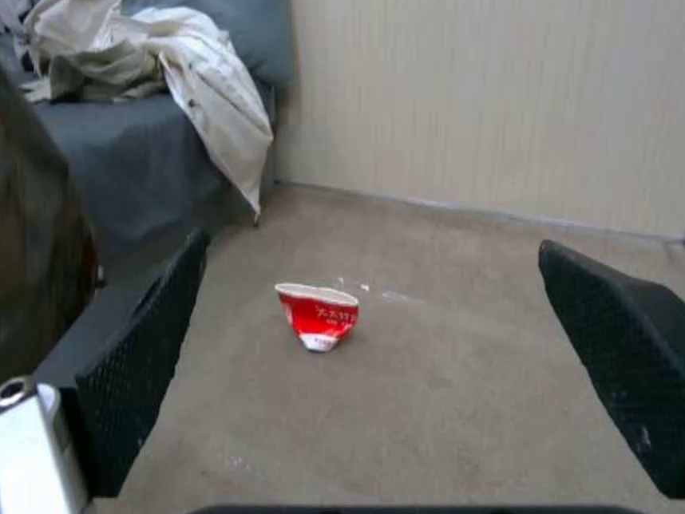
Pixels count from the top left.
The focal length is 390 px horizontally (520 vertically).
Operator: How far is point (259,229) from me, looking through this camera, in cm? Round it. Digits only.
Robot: 109
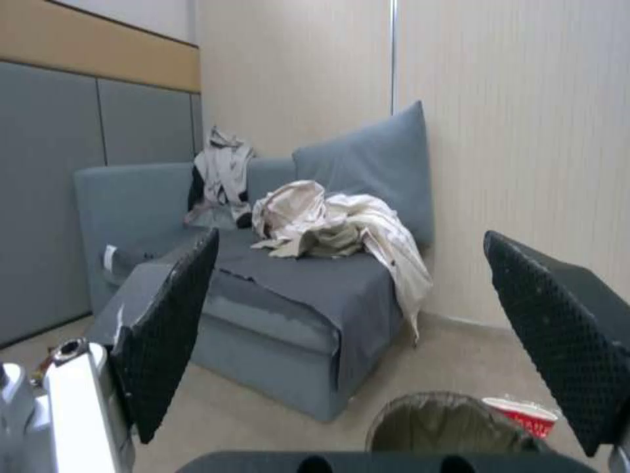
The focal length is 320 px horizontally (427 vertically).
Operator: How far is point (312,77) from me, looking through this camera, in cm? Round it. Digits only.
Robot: 162
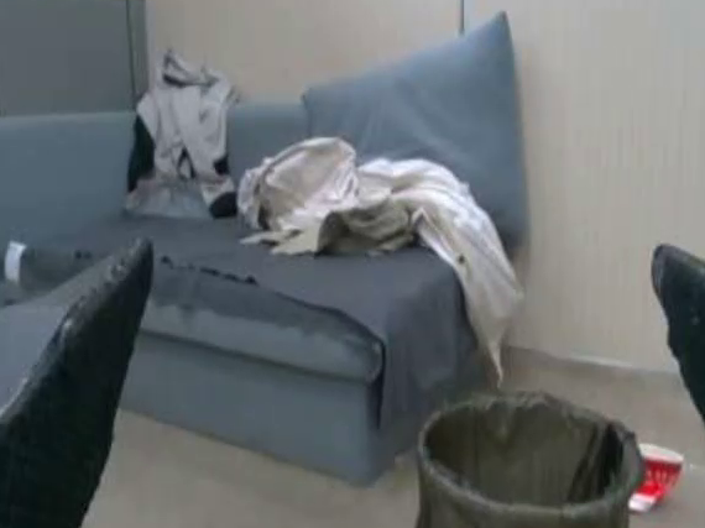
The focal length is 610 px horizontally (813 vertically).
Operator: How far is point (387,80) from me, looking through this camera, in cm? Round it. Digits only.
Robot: 169
